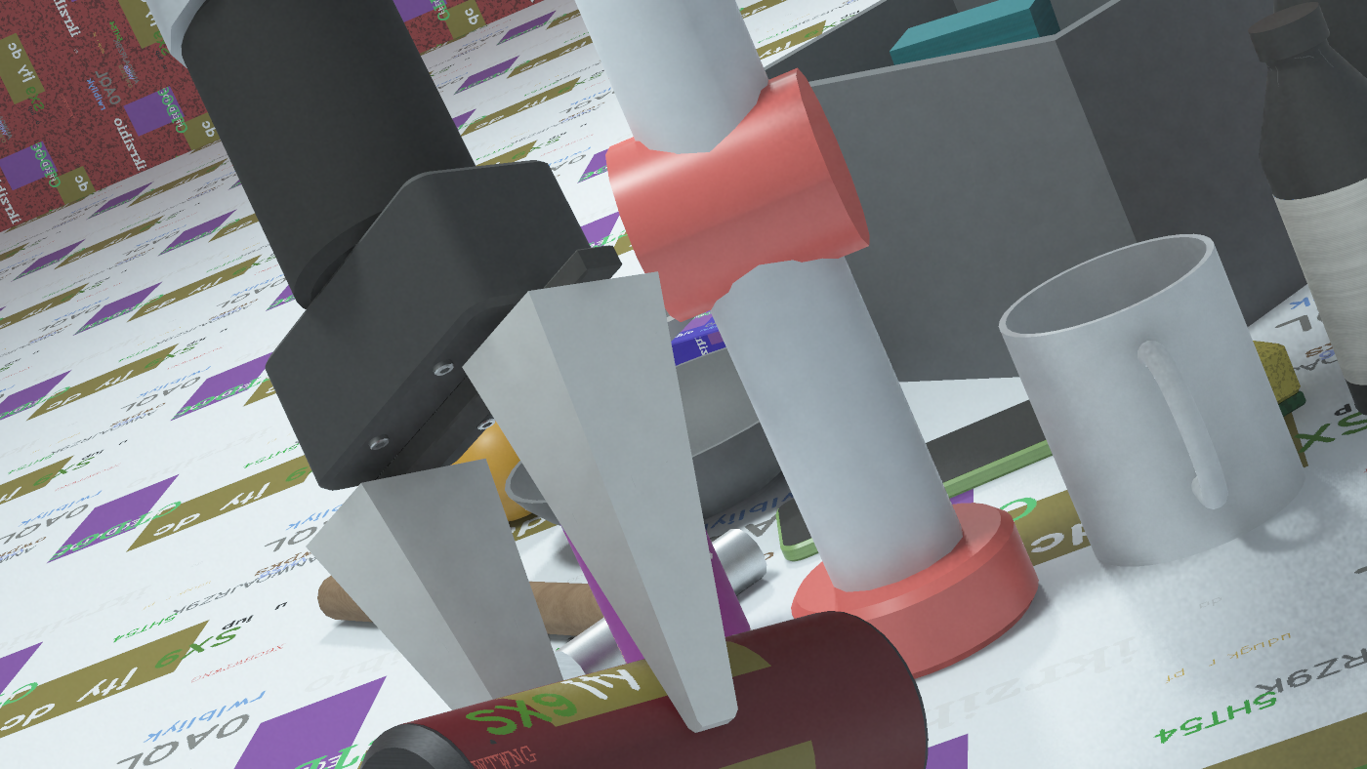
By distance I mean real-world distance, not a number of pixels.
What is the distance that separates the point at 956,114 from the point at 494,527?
725 millimetres

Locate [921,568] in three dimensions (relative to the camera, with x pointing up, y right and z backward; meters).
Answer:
(-0.073, 0.095, -1.134)

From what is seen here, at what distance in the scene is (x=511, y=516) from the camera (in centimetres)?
157.2

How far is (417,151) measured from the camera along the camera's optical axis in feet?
2.207

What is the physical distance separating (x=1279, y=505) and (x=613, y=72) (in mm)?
314

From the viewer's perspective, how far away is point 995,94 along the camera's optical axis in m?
1.348

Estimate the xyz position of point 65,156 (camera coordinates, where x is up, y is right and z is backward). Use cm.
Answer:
(33.7, -91.3, -420.8)

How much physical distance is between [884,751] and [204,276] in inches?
93.32

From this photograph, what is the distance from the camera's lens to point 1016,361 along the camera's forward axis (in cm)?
113.9

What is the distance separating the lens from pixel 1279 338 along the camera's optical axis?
4.353ft

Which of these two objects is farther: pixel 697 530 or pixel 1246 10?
pixel 1246 10

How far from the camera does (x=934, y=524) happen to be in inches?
44.73

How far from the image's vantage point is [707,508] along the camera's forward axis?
55.86 inches

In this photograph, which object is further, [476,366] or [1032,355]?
[1032,355]

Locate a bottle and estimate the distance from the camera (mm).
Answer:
(1319, 172), 1143 mm

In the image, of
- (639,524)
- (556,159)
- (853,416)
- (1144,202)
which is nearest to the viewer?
(639,524)

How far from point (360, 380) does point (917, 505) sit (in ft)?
1.622

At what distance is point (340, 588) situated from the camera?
1520 mm
